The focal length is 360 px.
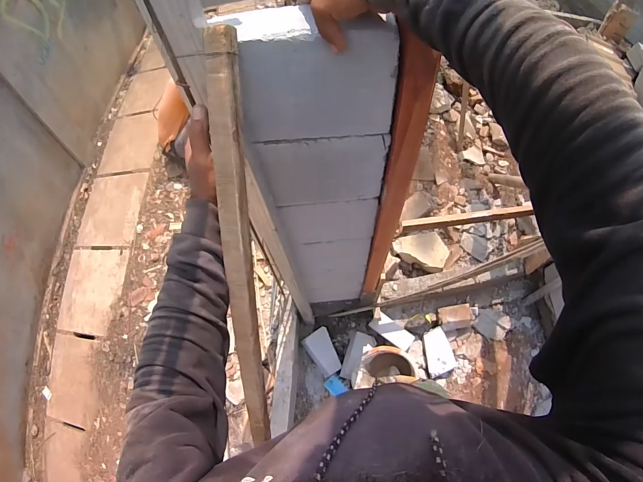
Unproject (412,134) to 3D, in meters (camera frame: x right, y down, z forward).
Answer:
(0.144, -0.162, 0.515)

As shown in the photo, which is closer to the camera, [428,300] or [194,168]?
[194,168]

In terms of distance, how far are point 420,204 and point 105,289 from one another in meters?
1.877

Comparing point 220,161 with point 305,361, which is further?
point 305,361

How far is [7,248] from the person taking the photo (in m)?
1.451

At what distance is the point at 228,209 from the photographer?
39.7 cm

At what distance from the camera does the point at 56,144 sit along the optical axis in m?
2.023

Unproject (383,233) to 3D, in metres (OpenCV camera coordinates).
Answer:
(0.151, -0.017, 0.853)

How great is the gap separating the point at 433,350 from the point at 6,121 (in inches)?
112.20

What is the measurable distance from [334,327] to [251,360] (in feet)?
3.578

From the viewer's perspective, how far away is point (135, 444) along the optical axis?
26.9cm

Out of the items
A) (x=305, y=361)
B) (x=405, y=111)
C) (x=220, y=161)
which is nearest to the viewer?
(x=220, y=161)

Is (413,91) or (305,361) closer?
(413,91)

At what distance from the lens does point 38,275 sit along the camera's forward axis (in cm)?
181.5

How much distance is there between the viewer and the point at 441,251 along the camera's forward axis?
1608 mm

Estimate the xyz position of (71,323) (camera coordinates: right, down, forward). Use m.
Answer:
(-1.531, 0.531, 1.756)

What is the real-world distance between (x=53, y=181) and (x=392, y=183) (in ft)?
7.990

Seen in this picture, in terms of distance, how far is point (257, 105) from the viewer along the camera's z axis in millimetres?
467

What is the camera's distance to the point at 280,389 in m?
1.308

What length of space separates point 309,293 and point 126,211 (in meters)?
1.618

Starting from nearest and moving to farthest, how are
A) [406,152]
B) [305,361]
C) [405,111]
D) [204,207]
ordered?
[204,207] → [405,111] → [406,152] → [305,361]

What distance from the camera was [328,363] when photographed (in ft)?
4.797

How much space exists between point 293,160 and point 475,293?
4.344ft
